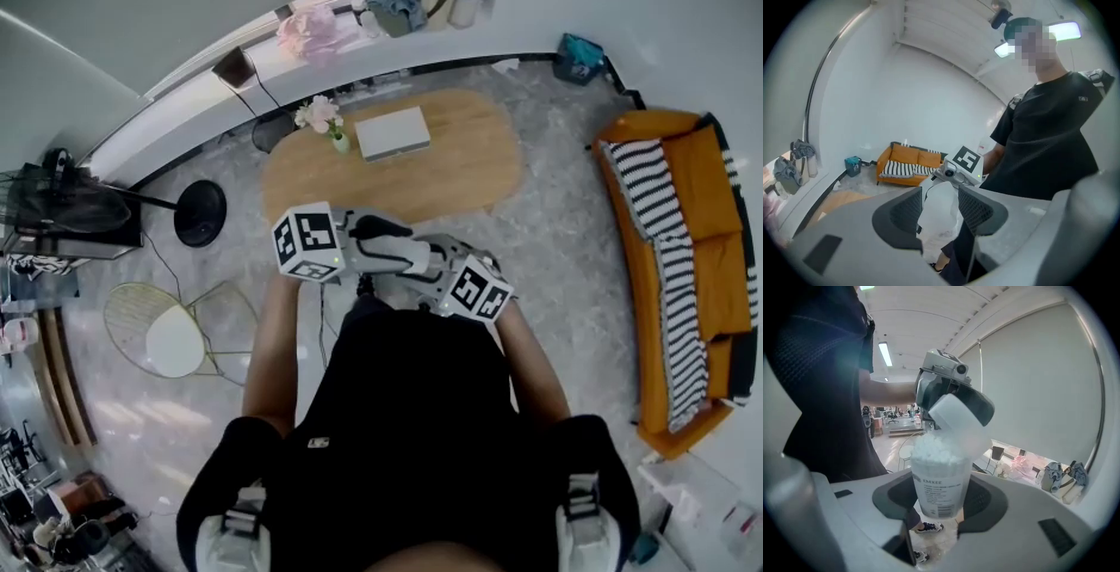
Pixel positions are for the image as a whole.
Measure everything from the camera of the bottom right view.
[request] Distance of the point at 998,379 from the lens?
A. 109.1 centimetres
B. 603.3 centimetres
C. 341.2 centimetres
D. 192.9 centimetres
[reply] A
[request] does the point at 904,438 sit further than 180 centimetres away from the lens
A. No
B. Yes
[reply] B
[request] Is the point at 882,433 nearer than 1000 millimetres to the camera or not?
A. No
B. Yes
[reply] A
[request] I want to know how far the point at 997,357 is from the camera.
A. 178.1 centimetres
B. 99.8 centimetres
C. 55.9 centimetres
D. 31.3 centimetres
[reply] B
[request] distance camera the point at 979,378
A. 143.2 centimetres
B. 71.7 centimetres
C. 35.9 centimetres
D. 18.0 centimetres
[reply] A
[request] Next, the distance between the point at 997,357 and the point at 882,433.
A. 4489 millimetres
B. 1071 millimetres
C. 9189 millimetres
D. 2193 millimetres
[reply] A
